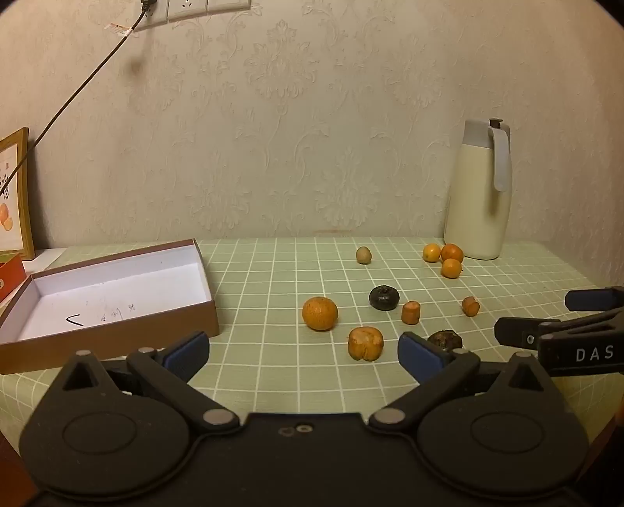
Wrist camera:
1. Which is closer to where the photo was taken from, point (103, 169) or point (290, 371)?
point (290, 371)
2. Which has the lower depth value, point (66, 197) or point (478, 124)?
point (478, 124)
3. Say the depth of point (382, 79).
475 millimeters
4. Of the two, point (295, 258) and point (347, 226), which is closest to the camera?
point (295, 258)
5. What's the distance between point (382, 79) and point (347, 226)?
318 millimeters
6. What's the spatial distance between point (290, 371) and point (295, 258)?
257 millimeters
